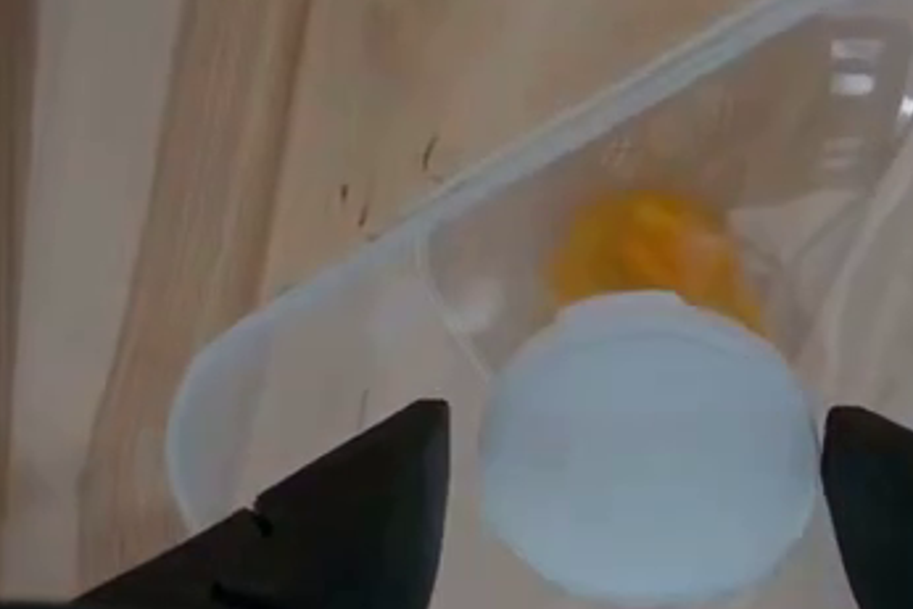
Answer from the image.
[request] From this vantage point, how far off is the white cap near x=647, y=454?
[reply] Depth: 9.8 cm.
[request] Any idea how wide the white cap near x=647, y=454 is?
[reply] Somewhere near 4.0 cm.
